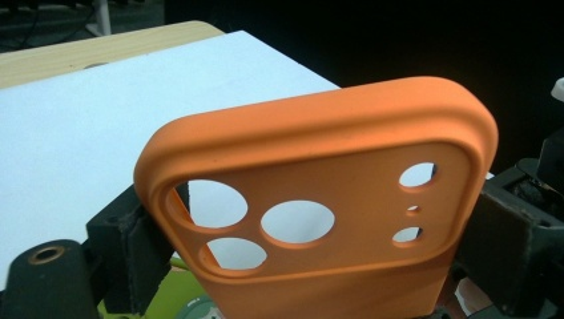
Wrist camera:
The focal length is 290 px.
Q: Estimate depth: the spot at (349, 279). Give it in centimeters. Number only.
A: 8.6
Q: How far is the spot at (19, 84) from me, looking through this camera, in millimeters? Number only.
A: 307
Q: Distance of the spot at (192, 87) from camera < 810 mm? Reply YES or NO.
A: YES
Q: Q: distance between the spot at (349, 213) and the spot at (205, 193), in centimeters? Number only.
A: 20.3
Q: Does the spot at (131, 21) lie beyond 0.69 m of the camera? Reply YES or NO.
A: YES
